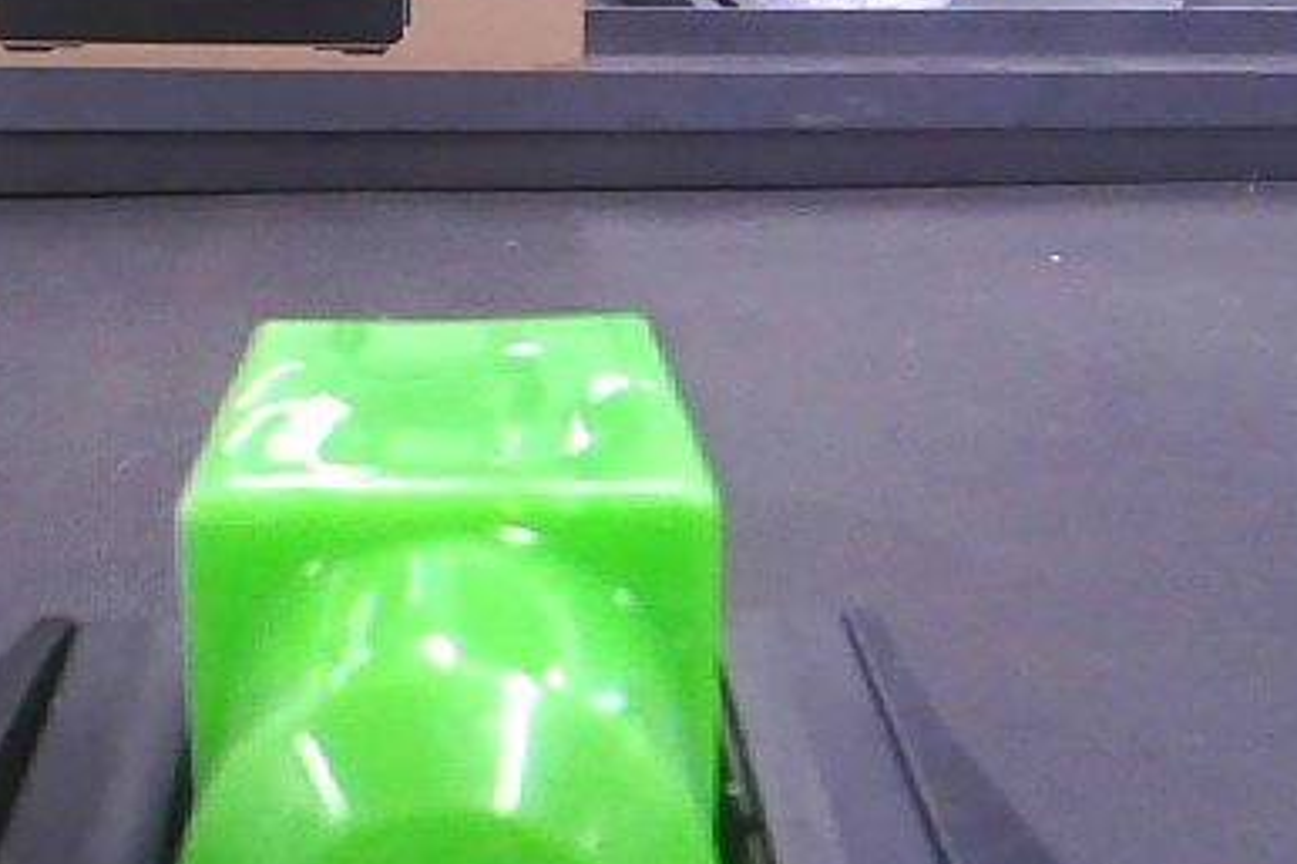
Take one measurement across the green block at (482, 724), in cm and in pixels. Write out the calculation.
Actual span ≈ 2.9 cm
Opposite edges: (194, 722), (718, 726)
Span in the image = √((718 − 194)² + (726 − 722)²) = 524 px
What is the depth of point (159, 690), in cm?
10.0
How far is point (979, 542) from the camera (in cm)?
65.8
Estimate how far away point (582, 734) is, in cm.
8.4
